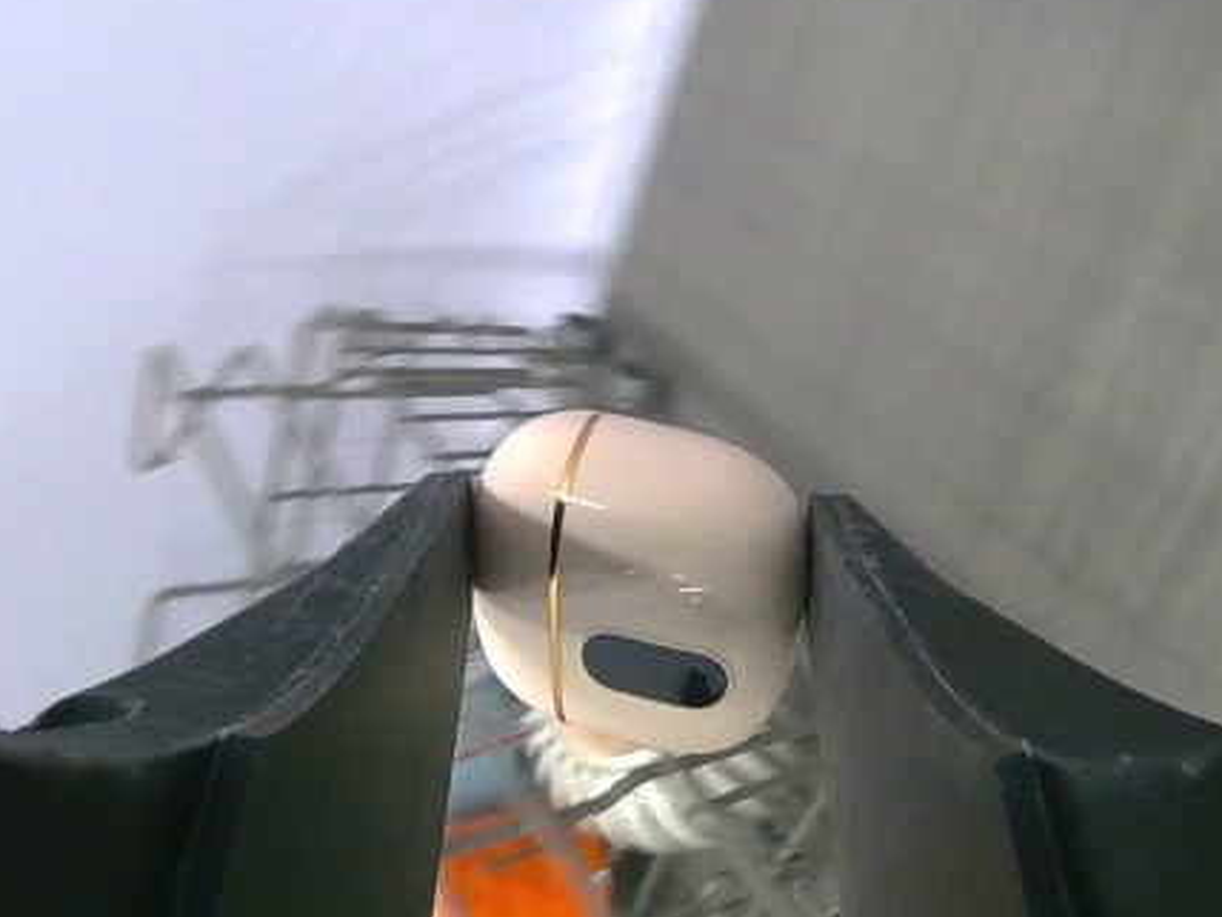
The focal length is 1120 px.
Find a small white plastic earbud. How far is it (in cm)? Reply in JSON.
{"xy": [640, 561], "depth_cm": 13.0}
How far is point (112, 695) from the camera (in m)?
0.079
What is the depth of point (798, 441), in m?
0.508
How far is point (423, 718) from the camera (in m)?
0.113
